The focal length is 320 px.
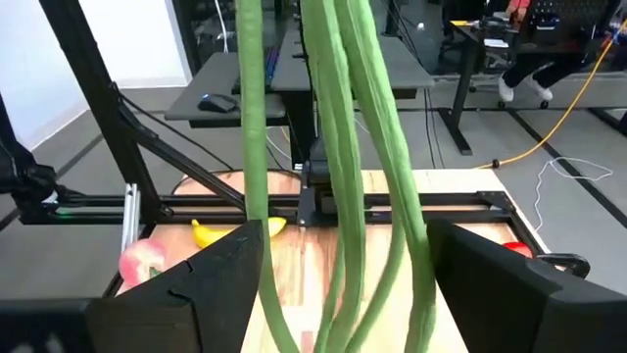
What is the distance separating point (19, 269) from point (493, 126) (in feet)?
10.990

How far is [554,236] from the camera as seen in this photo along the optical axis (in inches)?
67.85

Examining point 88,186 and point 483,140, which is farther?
point 483,140

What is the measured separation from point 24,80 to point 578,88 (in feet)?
16.244

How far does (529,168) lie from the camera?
223.2 cm

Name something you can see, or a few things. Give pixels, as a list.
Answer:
- beans [339,176]

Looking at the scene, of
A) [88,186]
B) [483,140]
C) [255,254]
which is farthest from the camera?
[483,140]

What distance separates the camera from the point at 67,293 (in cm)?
148.8

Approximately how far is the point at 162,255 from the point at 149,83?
3352 millimetres

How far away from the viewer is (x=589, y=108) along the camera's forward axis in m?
2.957

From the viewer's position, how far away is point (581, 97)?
3.113 m

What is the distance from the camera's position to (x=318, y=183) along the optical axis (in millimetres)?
604

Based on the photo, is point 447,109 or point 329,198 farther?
point 447,109

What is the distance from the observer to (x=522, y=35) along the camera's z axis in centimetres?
187.9

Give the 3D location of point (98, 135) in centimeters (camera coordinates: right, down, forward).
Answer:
(-193.6, -35.5, 274.7)

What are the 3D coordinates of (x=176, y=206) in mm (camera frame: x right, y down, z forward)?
(-309, 65, 683)

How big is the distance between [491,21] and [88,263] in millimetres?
2977

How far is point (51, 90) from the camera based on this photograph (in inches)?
101.54
